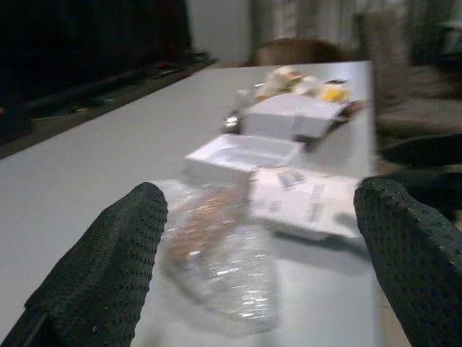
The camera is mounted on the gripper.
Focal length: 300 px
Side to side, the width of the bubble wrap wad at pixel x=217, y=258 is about 10.7 centimeters.
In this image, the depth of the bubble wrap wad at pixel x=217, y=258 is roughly 26.2 centimeters.
